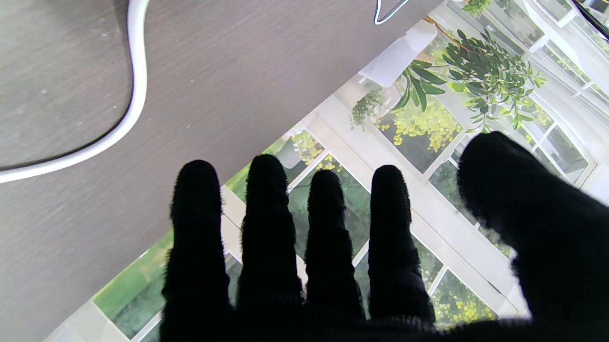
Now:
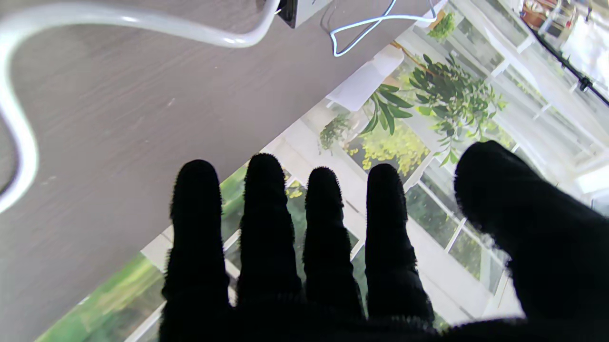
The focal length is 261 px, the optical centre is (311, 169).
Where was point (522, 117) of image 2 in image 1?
[561, 95]
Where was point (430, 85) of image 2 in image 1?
[464, 61]
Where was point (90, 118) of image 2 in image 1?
[180, 69]
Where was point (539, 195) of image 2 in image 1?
on the gripper
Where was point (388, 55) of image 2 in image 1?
[422, 31]
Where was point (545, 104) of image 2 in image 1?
[587, 82]
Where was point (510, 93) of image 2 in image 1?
[549, 70]
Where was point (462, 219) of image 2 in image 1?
hidden
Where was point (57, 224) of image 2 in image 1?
[140, 171]
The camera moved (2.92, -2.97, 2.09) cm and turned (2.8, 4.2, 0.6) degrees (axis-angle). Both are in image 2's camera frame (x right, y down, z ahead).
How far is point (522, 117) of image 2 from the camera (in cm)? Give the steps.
In image 1: (561, 95)
Lens distortion: small
Without the rotation = (561, 95) rotated by (-2.8, -4.2, -0.6) degrees = (523, 110)
Disparity in y = 110 - 117 = -7 px, too small to triangulate
Depth ≈ 84.3 cm
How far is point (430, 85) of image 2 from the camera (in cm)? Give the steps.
In image 1: (464, 61)
Lens distortion: small
Without the rotation = (464, 61) rotated by (-2.8, -4.2, -0.6) degrees = (436, 78)
Disparity in y = 78 - 85 = -7 px, too small to triangulate
Depth ≈ 76.0 cm
